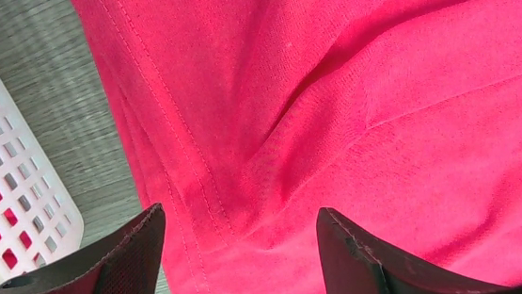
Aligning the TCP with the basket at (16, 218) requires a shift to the left.
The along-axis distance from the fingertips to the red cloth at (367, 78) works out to 5.0 cm.
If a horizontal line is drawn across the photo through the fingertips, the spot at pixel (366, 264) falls below it.
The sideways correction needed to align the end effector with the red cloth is 5.4 cm right.
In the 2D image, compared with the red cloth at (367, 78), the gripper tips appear lower.
